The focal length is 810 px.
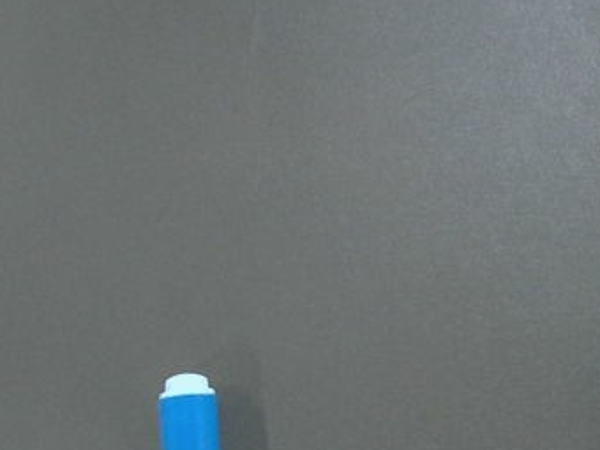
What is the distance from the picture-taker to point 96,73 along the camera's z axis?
271 mm

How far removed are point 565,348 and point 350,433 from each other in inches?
2.53

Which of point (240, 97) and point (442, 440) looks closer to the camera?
point (442, 440)

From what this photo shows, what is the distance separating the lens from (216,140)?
0.257 metres

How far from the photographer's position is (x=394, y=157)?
245 mm

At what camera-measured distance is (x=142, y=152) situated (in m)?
0.260

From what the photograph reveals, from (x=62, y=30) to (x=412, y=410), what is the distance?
0.168 meters

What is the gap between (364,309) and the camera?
233 mm

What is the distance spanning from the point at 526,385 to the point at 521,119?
0.079 meters

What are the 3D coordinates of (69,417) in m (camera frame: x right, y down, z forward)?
(-0.067, 0.057, 0.240)

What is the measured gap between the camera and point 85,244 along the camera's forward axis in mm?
255

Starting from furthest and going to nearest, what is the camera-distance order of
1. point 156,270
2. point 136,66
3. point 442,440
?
point 136,66 > point 156,270 > point 442,440

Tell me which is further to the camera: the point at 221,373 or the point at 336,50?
the point at 336,50

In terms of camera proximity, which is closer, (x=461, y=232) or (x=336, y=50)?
(x=461, y=232)

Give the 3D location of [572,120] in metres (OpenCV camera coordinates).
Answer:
(0.080, -0.031, 0.239)

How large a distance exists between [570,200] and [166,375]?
0.128 meters

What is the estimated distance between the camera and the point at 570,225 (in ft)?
0.754

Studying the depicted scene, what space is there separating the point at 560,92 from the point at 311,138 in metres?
0.076

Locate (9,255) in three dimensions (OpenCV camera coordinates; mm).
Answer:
(-90, 10, 258)

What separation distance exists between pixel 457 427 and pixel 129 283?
10.6cm

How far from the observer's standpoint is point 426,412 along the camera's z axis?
22.2 cm

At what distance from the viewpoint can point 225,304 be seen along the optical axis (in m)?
0.241

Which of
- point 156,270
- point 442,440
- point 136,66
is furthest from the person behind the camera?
point 136,66
